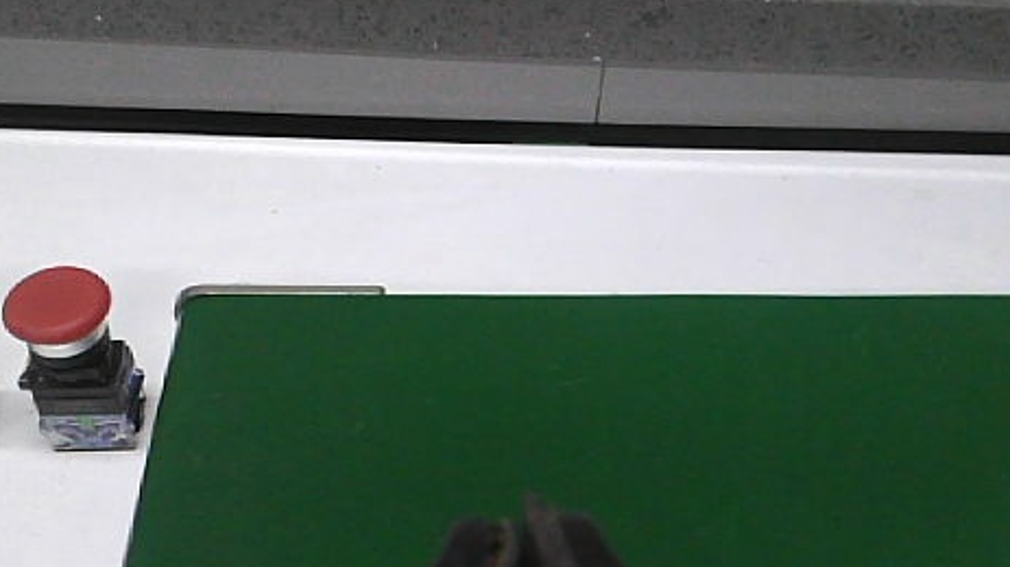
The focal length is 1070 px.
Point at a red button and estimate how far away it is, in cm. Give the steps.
Location: (59, 304)
Edge pixels: (5, 305), (110, 305)
Size in pixels = 110 - 5 = 105 px
Real size ≈ 3.7 cm
Distance = focal length * real size / size in pixels = 1070 * 3.7 / 105 = 37.7 cm
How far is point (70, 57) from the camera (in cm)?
56.0
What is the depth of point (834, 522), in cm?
36.0
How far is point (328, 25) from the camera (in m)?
0.544
